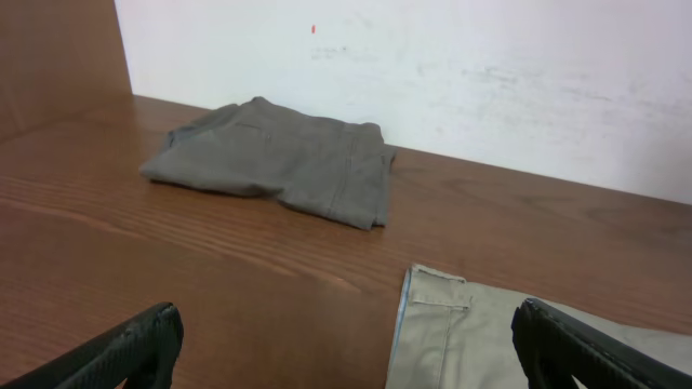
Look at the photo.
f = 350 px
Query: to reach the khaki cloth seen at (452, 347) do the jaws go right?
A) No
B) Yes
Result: B
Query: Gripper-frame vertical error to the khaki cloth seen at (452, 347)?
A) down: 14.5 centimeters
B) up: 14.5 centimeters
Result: A
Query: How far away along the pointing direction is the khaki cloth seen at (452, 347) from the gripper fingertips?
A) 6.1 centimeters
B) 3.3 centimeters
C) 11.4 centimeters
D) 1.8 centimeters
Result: C
